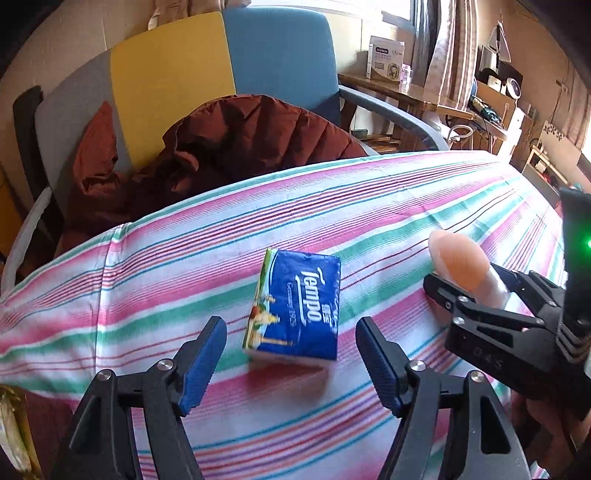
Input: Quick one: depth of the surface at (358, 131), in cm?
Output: It's 119 cm away.
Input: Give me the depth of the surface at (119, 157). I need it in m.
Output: About 0.52 m.
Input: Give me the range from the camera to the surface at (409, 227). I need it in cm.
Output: Close to 21 cm.
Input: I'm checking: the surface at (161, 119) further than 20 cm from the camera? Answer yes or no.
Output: Yes.
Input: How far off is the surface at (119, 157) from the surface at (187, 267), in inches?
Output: ~26 in
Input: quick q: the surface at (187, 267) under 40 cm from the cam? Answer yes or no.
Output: Yes.
